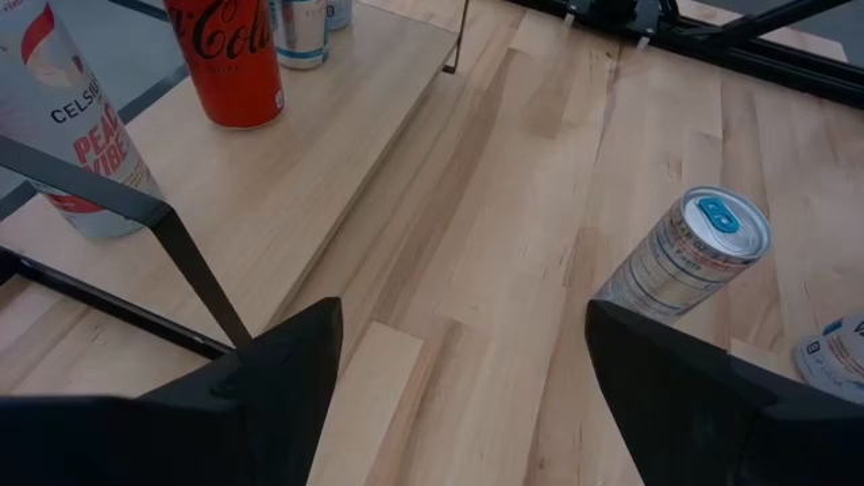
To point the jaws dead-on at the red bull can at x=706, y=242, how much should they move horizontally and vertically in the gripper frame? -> right 5.5 inches and down 0.9 inches
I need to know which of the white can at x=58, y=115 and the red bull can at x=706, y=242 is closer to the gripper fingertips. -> red bull can
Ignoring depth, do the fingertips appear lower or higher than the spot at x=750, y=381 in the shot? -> higher
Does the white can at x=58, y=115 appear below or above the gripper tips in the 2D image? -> above
